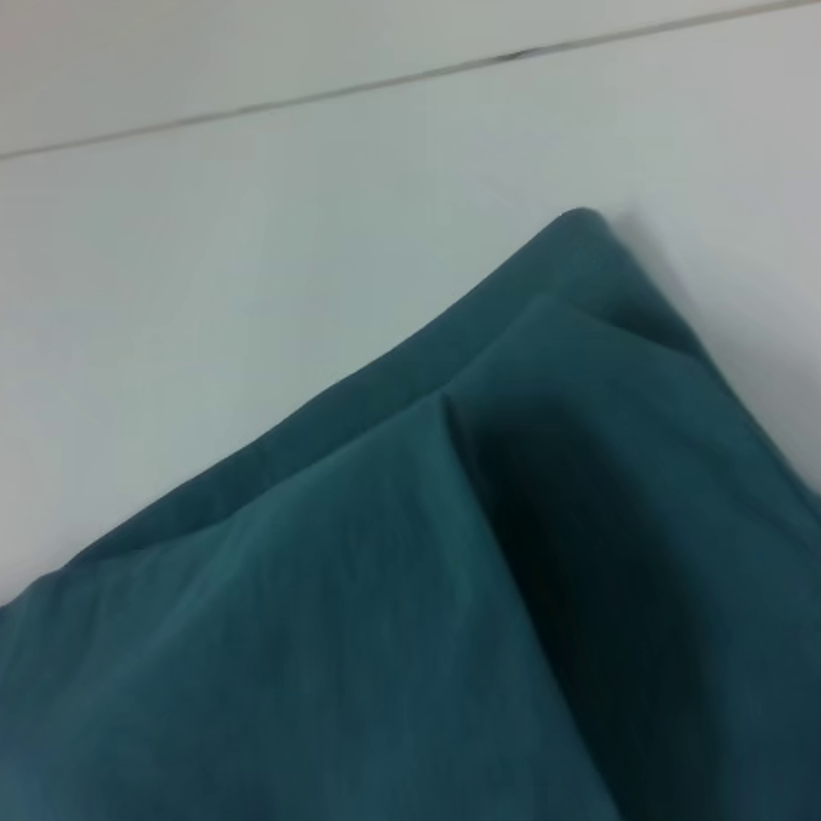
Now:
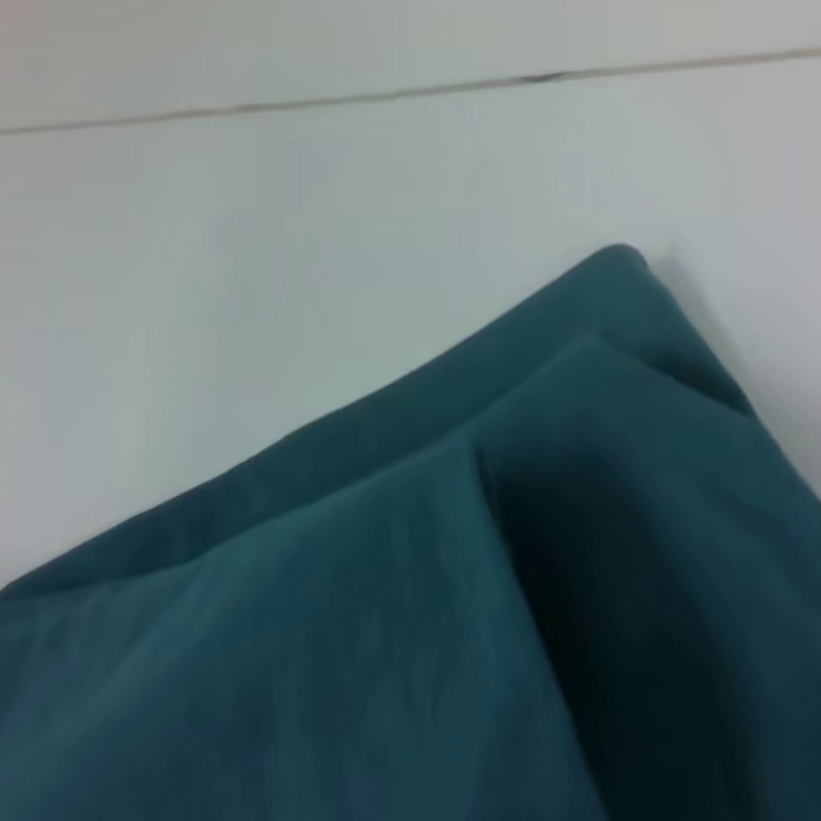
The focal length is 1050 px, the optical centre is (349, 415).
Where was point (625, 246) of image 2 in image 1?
[585, 209]
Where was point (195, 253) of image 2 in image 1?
[217, 245]
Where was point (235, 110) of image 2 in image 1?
[243, 110]
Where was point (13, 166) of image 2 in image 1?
[52, 179]
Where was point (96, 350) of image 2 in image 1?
[137, 340]
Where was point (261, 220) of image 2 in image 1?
[272, 210]
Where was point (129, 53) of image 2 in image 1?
[146, 65]
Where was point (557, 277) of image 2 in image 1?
[532, 240]
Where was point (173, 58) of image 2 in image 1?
[185, 66]
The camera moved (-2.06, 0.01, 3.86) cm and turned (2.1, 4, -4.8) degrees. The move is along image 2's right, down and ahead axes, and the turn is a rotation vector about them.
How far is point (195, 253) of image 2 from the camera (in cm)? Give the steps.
Same point in image 1: (217, 245)
Lens distortion: small
Without the rotation = (217, 245) rotated by (-2.1, -4, 4.8) degrees = (156, 269)
Disparity in x = 156 - 195 = -39 px
Pixels from centre = 156 - 349 = -193 px
Depth = (focal length · move right - pixels from centre · move ahead) / disparity = (1050 · (-2.06) - (-193) · 3.86) / (-39) = (-2163 - (-744.98)) / (-39) = -1418.02 / (-39) = 36.4 cm
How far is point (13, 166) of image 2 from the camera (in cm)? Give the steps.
Same point in image 1: (52, 179)
Lens distortion: small
Without the rotation = (52, 179) rotated by (-2.1, -4, 4.8) degrees = (-6, 187)
Disparity in y = 187 - 166 = 21 px
Pixels from centre = 187 - 415 = -228 px
Depth = (focal length · move down - pixels from centre · move ahead) / disparity = (1050 · 0.01 - (-228) · 3.86) / 21 = (10.5 - (-880.08)) / 21 = 890.58 / 21 = 42.4 cm
